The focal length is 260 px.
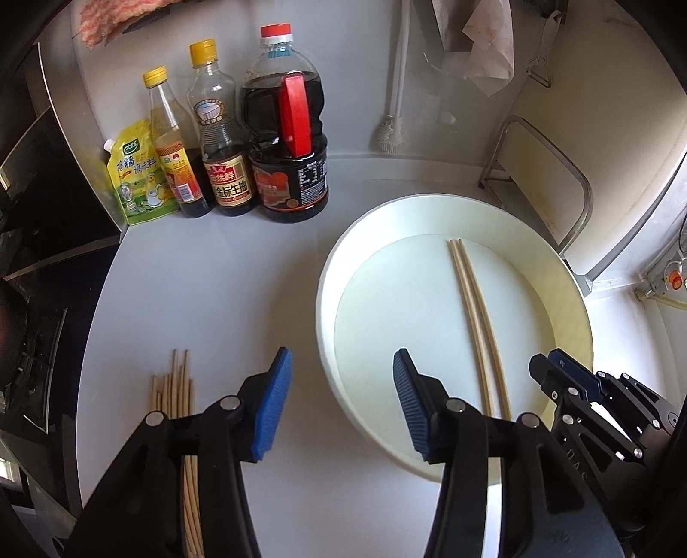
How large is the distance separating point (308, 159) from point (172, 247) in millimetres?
241

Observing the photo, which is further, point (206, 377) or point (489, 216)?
point (489, 216)

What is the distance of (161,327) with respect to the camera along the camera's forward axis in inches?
10.56

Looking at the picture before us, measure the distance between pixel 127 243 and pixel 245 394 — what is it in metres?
0.446

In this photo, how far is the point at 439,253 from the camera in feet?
0.977

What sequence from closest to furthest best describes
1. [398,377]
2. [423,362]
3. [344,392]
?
[398,377], [344,392], [423,362]

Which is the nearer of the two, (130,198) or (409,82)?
(409,82)

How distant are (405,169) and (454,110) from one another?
0.136m

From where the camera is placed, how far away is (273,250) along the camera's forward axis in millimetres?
331

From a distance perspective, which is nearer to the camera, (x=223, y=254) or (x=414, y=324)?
(x=414, y=324)

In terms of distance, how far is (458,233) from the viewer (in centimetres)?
30.7

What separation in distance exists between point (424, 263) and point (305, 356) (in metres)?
0.167

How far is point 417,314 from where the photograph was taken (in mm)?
257

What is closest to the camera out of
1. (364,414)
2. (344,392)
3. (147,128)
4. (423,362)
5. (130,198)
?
(344,392)

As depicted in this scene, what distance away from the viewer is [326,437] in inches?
8.54

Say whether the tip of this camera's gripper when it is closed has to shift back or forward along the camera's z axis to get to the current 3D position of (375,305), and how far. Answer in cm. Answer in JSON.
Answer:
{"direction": "forward", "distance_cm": 13.1}

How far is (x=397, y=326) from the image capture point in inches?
9.87

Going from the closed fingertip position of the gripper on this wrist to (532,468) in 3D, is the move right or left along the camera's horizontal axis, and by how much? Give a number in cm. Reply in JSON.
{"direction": "right", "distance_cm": 5.2}

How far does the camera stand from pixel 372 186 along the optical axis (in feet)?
1.331

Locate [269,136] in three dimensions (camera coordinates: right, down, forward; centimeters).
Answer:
(-8.3, -17.0, 25.4)

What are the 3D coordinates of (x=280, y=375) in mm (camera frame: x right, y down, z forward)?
(-25, 35, 99)

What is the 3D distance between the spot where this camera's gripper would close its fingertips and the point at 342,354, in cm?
10.8

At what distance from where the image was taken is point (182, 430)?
66mm

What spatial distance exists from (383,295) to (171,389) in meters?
0.256

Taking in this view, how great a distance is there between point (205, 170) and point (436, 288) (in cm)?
34.0

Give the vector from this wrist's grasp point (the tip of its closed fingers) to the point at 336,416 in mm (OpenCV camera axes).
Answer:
(-6, 88, 98)

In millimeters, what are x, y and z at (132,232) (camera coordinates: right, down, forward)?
(-380, -99, 357)
